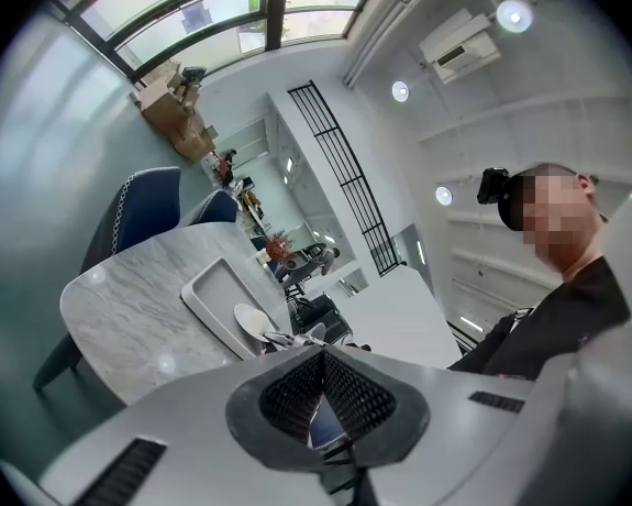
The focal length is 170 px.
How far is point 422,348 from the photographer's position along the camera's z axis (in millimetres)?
2312

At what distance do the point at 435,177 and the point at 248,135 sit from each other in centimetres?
606.4

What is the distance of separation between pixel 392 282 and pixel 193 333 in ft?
14.416

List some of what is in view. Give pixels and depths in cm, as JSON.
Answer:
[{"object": "plate", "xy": [251, 322], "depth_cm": 43.2}]

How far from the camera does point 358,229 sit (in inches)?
180.45

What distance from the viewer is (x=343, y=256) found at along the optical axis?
5.274m

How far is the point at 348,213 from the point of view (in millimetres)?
4464

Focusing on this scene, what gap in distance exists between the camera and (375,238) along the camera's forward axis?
4.757 metres

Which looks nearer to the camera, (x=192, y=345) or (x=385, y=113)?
(x=192, y=345)

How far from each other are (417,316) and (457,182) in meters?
3.922

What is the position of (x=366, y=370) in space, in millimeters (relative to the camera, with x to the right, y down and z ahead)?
(25, 58, 69)

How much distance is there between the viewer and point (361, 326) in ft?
10.870

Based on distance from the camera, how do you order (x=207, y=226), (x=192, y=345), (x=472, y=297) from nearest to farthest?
1. (x=192, y=345)
2. (x=207, y=226)
3. (x=472, y=297)

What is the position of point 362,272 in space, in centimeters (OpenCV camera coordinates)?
(138.4, 57.3, 484.2)

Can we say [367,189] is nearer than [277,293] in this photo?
No

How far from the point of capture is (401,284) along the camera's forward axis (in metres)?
3.815

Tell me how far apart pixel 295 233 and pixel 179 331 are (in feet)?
20.832

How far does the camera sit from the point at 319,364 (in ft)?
0.304
